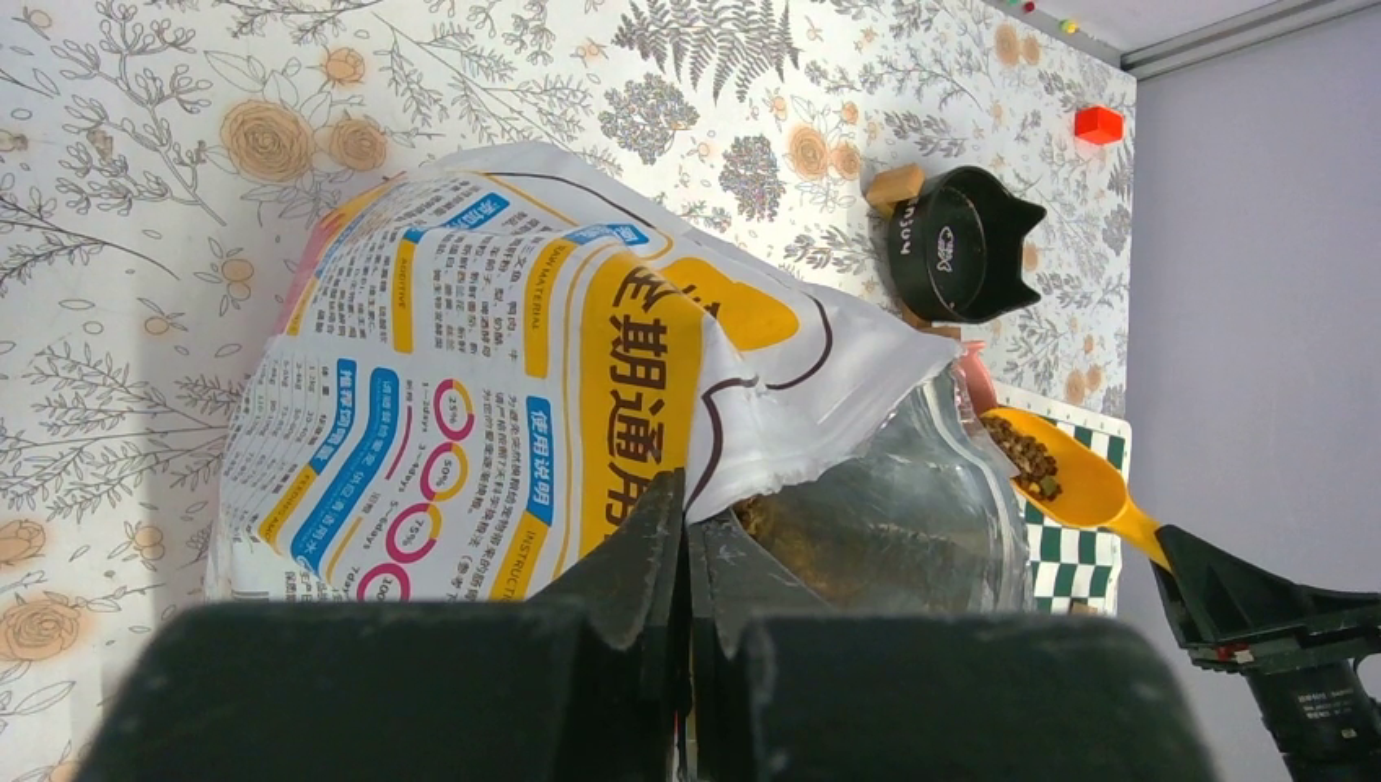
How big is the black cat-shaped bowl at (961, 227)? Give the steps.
Physical size ≈ 12.5 cm
Edges: (959, 320), (971, 166)
Size in the image = sqrt((971 - 959)^2 + (320 - 166)^2) = 154 px
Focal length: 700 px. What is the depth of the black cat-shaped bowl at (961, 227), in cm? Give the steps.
Depth = focal length * physical size / size in the image = 700 * 12.5 / 154 = 56.8 cm
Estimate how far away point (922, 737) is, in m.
0.030
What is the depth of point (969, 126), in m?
0.640
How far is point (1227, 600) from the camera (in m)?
0.466
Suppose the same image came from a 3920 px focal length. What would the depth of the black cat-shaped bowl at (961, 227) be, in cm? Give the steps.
Depth = focal length * physical size / size in the image = 3920 * 12.5 / 154 = 318.2 cm
